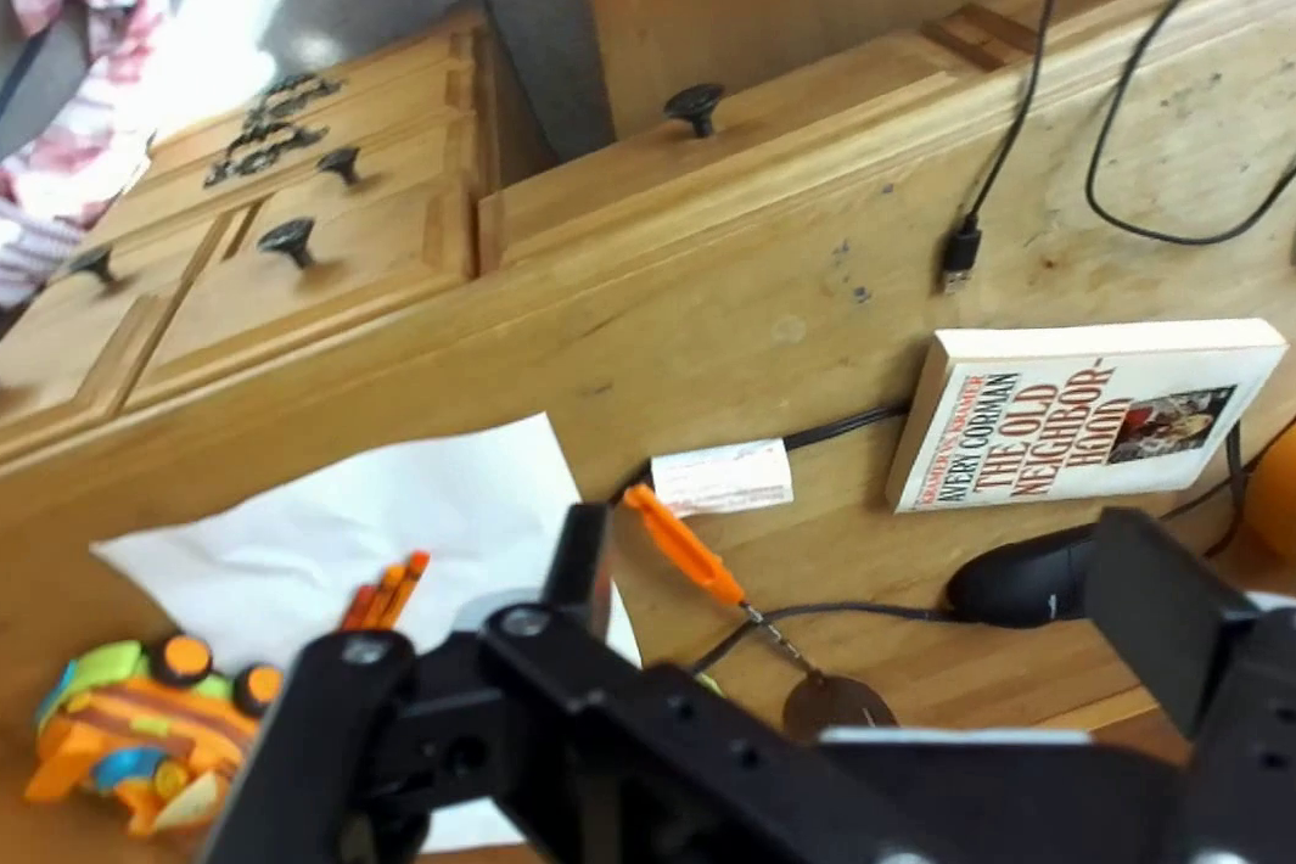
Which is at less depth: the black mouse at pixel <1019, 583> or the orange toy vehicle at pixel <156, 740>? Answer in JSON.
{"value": "orange toy vehicle"}
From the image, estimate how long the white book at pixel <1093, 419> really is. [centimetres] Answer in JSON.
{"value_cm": 18.0}
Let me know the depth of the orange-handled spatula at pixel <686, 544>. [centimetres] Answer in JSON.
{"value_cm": 45.6}
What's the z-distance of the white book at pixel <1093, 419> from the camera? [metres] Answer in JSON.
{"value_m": 0.443}
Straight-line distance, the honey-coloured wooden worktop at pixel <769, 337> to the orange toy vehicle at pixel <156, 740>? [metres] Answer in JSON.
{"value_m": 0.362}
